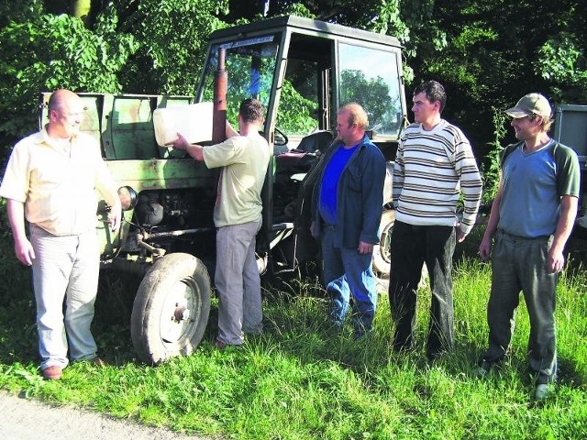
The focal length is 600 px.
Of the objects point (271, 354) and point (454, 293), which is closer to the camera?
point (271, 354)

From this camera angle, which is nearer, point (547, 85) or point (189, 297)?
point (189, 297)

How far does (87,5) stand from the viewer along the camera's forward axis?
805 centimetres

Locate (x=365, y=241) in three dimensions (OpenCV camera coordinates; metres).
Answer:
(0.50, 0.15, 4.15)

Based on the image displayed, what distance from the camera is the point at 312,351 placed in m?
4.06

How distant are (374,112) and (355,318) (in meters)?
1.99

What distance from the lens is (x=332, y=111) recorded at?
5121mm

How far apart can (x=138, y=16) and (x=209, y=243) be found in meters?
3.76

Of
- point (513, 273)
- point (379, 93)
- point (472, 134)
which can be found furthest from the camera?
point (472, 134)

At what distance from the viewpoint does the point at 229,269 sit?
4270mm

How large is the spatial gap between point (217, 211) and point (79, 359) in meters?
1.36

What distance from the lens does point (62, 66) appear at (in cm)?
652

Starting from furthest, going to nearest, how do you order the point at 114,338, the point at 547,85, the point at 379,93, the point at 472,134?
the point at 472,134
the point at 547,85
the point at 379,93
the point at 114,338

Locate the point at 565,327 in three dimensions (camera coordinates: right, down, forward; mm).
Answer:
(1950, 773, 4305)

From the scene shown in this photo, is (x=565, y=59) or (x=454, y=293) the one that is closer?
(x=454, y=293)

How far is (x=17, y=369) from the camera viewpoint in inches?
152

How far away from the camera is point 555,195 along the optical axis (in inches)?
137

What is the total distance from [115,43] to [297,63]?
8.48 feet

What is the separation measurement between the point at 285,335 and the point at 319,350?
0.33 m

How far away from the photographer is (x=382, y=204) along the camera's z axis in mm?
4164

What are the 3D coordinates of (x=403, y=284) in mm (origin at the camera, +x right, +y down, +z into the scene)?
(740, 437, 4055)

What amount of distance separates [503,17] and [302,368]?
32.7 ft

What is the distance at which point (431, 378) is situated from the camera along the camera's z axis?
362 cm
